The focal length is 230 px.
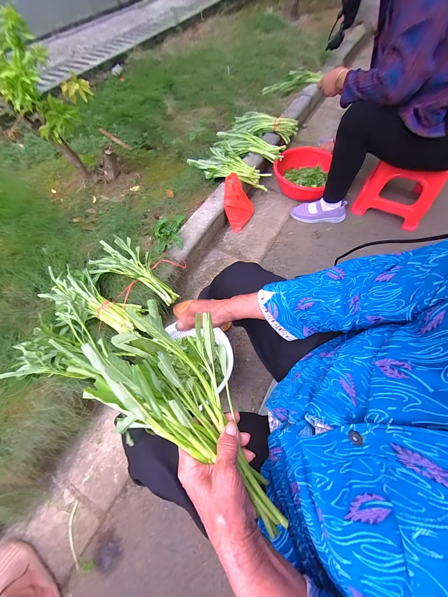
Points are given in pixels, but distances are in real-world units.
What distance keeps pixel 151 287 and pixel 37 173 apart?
1.162 meters

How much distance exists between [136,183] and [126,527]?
4.861 feet

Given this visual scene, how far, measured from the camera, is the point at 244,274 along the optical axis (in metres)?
0.534

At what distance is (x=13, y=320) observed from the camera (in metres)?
0.833

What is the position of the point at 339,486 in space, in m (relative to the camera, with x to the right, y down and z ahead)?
(0.105, 0.170, 0.207)

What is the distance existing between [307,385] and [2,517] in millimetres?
843

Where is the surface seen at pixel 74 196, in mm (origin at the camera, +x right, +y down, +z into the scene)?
(-794, -541, 1218)

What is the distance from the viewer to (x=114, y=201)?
120.5cm

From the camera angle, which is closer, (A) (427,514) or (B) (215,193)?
(A) (427,514)

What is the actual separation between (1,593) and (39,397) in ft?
1.392

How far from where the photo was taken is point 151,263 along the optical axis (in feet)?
2.848

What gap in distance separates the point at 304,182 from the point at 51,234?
1.289m

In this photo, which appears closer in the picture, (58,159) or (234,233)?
(234,233)

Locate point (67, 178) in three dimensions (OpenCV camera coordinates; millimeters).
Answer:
(-897, -689, 1313)

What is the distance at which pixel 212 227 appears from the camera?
43.08 inches

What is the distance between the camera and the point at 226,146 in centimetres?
137.5

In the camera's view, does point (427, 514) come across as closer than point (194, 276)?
Yes

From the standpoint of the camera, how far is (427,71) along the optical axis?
2.176ft

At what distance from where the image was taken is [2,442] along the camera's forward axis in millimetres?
595

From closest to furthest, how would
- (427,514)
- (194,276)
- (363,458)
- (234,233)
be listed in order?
(427,514)
(363,458)
(194,276)
(234,233)

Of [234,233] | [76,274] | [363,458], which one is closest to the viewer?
[363,458]

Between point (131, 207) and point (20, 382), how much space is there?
0.898m

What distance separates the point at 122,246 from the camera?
2.795 feet
